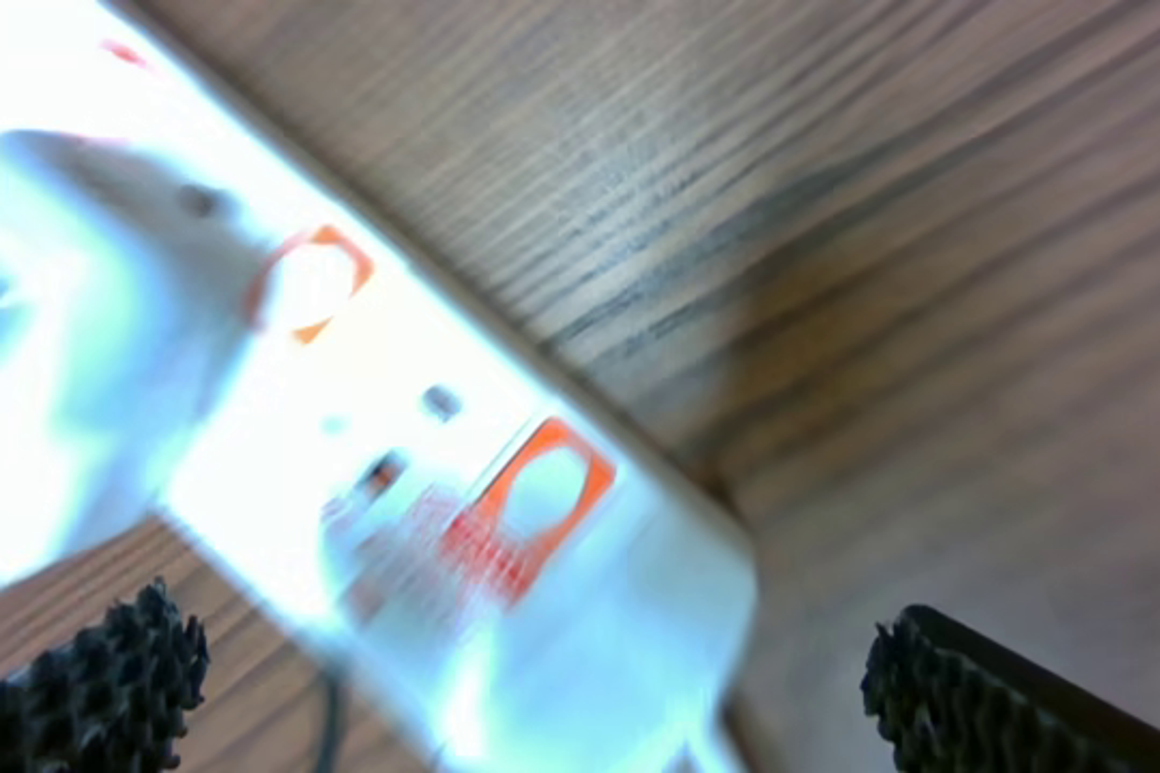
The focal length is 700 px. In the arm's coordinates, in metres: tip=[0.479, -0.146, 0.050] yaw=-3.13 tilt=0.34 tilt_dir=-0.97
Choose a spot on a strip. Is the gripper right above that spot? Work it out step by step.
Strip: at (409, 473)
Spot straight below the gripper: (582, 563)
Gap right in the image ≈ -0.032 m
Gap up in the image ≈ 0.013 m
Image right, in the arm's axes = (cos(yaw), sin(yaw)) = (cos(-3.13), sin(-3.13)) = (-1.000, -0.012)
Image up, in the arm's axes = (-sin(yaw), cos(yaw)) = (0.012, -1.000)
Move = gap right × image right + gap up × image up = -0.032 × (-1.000, -0.012) + 0.013 × (0.012, -1.000) = (0.032, -0.013) m
Target = tip + move = (0.479, -0.146) + (0.032, -0.013) = (0.511, -0.159) m
Length of the move = √(0.032² + (-0.013)²) = 0.035 m
Lined up (within 0.02 m)? 0.035 ≥ 0.02, so no
